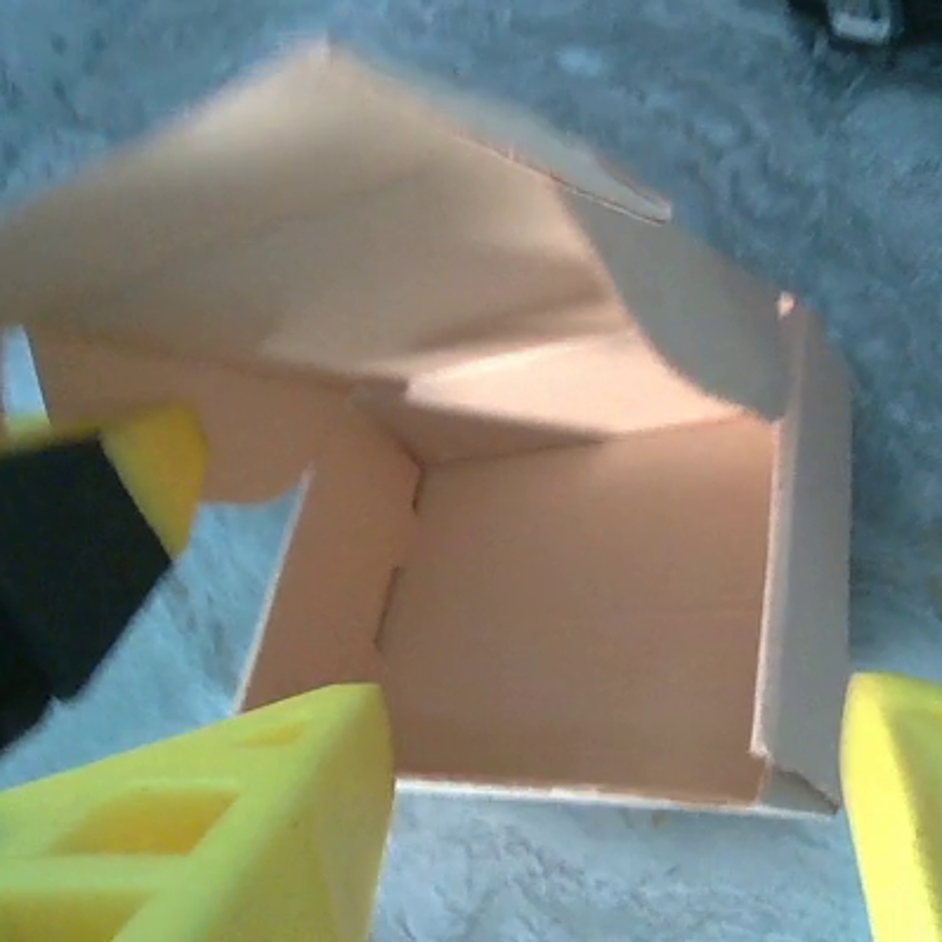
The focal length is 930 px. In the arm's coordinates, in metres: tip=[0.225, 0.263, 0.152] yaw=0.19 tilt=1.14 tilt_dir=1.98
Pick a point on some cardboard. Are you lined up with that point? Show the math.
Cardboard: pixel (560, 435)
Where the gripper would land if lowered vertically: (898, 900)
Offset right in the picture ~ -0.071 m
Offset up in the picture ~ 0.126 m
Picture right, in the arm's axes = (cos(yaw), sin(yaw)) = (cos(0.19), sin(0.19)) = (0.982, 0.189)
Picture up, in the arm's axes = (-sin(yaw), cos(yaw)) = (-0.189, 0.982)
Move = offset right * picture right + offset up * picture up = -0.071 * (0.982, 0.189) + 0.126 * (-0.189, 0.982) = (-0.094, 0.110) m
Target = tip + move = (0.225, 0.263) + (-0.094, 0.110) = (0.131, 0.373) m
Length of the move = sqrt((-0.094)**2 + 0.110**2) = 0.145 m
Lined up (within 0.02 m)? 0.145 >= 0.02, so no
